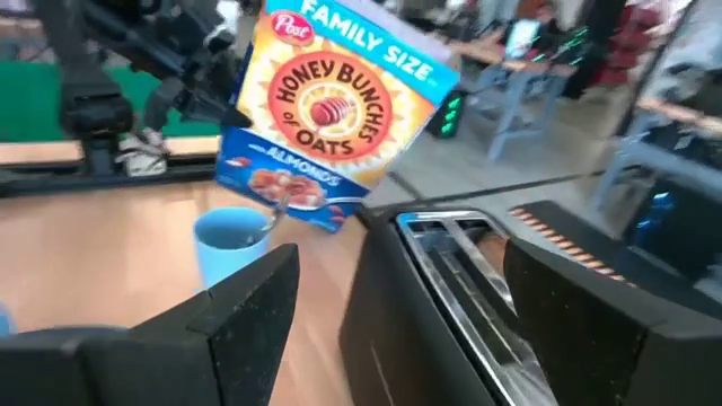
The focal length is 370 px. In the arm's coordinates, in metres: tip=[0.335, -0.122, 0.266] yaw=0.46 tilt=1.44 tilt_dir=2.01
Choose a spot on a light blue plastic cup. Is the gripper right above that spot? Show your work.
Light blue plastic cup: pixel (223, 227)
Spot straight below the gripper: below the image
Offset right in the image ~ -0.137 m
Offset up in the image ~ 0.255 m
Image right, in the arm's axes = (cos(yaw), sin(yaw)) = (cos(0.46), sin(0.46)) = (0.896, 0.444)
Image up, in the arm's axes = (-sin(yaw), cos(yaw)) = (-0.444, 0.896)
Move = offset right * image right + offset up * image up = -0.137 * (0.896, 0.444) + 0.255 * (-0.444, 0.896) = (-0.236, 0.168) m
New position = tip + move = (0.335, -0.122) + (-0.236, 0.168) = (0.099, 0.046) m
Length of the move = sqrt((-0.236)**2 + 0.168**2) = 0.290 m
Lined up (within 0.02 m)? 0.290 >= 0.02, so no
